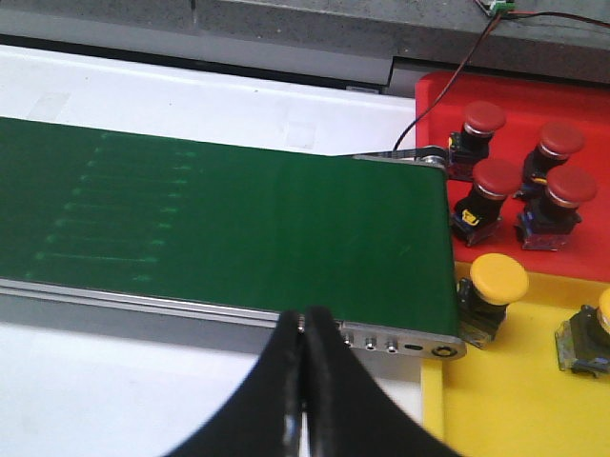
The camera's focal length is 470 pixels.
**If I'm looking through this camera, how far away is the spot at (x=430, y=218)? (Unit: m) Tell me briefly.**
About 0.355 meters.

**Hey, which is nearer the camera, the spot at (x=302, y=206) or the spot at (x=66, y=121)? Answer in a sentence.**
That's the spot at (x=302, y=206).

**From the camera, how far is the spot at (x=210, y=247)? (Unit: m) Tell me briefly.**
Maybe 0.331 meters.

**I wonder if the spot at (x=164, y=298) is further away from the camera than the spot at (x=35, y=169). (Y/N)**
N

